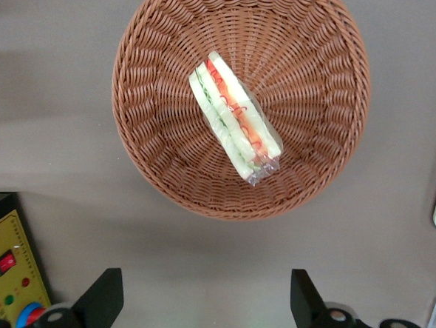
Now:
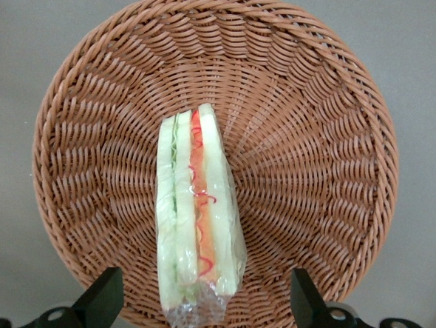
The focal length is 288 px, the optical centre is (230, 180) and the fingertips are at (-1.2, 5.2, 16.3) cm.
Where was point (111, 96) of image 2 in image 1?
[147, 78]
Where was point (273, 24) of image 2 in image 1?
out of view
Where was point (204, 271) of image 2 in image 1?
[257, 148]
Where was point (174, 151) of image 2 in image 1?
[206, 92]
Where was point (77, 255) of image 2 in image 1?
[175, 191]
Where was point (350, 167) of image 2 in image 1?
[338, 79]
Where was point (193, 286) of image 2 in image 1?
[256, 159]
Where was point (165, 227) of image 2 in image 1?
[223, 137]
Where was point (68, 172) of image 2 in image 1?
[145, 141]
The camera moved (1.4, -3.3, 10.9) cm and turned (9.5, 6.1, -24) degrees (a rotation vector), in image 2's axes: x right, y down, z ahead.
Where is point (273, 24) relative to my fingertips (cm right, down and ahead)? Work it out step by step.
Match in image 1: out of view, so can't triangulate
Depth ≈ 19.8 cm
Right of the camera ≈ 3.0 cm
Down from the camera ≈ -10.9 cm
Offset = (right, down, depth) − fingertips = (3.0, -10.9, 19.8) − (-1.2, 5.2, 16.3) = (4.2, -16.1, 3.5) cm
Between the fingers? no
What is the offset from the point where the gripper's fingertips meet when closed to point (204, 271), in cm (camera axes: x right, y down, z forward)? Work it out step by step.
Match in image 1: (257, 148)
Lens distortion: small
Without the rotation = (257, 148) rotated by (-9.5, -6.1, 24) degrees = (228, 202)
Disparity in y = 202 − 271 = -69 px
Pixels from centre = 202 − 180 = 22 px
Depth = (focal length × move down − pixels from centre × move ahead) ÷ disparity = (288 × (-3.3) − 22 × 10.9) ÷ (-69) = (-950.4 − 239.8) ÷ (-69) = -1190.2 ÷ (-69) = 17.2 cm
Right of the camera = (x − centre x) × depth ÷ focal length = (204 − 230) × 17.2 ÷ 288 = -1.6 cm
Down from the camera = (y − centre y) × depth ÷ focal length = (271 − 180) × 17.2 ÷ 288 = 5.4 cm
Offset = (right, down, depth) − fingertips = (-1.6, 5.4, 17.2) − (-1.2, 5.2, 16.3) = (-0.4, 0.2, 0.9) cm
Between the fingers? maybe
